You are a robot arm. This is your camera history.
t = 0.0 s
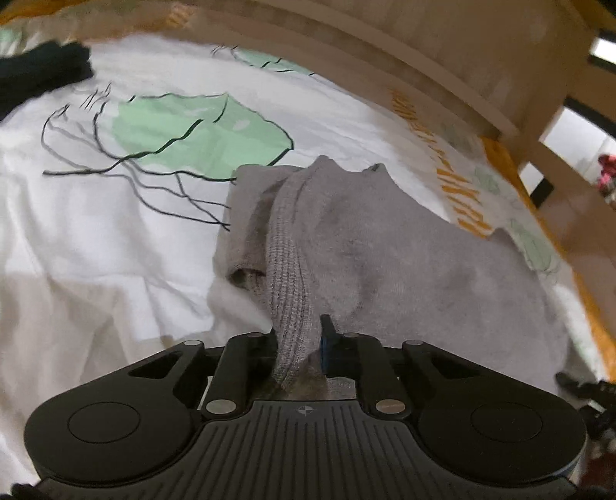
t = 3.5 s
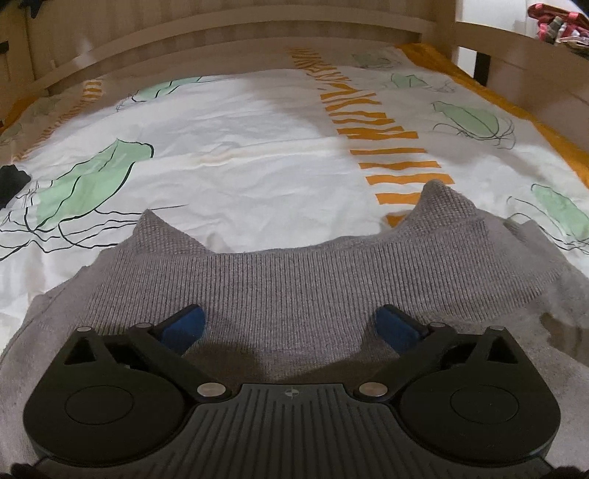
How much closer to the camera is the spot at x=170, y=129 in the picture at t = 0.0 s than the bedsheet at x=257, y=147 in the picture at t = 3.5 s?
0.066 m.
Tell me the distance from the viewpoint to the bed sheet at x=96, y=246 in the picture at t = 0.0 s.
Roughly 0.134 m.
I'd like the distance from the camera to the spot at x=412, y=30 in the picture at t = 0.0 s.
Roughly 0.740 m.
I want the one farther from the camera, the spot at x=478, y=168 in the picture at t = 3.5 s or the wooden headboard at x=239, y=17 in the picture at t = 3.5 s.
The wooden headboard at x=239, y=17 in the picture at t = 3.5 s.
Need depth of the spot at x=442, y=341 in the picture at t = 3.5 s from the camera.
Roughly 0.078 m.
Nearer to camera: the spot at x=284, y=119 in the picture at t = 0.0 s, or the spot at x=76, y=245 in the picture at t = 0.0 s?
The spot at x=76, y=245 in the picture at t = 0.0 s.
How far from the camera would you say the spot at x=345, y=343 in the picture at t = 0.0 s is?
Roughly 0.103 m.
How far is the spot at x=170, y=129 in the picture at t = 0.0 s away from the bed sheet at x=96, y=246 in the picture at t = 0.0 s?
Roughly 0.162 m.
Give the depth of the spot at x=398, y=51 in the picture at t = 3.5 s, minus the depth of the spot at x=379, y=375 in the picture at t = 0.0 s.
0.667 m.
